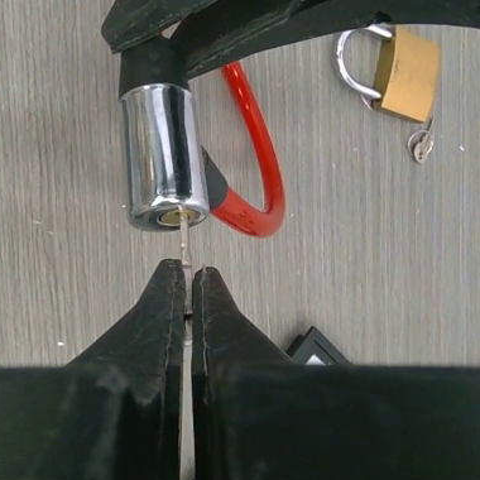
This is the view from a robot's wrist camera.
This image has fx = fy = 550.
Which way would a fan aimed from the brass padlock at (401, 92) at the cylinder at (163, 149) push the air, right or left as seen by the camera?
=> left
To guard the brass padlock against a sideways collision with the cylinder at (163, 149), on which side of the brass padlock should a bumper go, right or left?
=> left
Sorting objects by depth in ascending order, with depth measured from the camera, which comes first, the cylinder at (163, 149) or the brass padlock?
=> the cylinder
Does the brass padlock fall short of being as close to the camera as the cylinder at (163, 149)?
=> yes
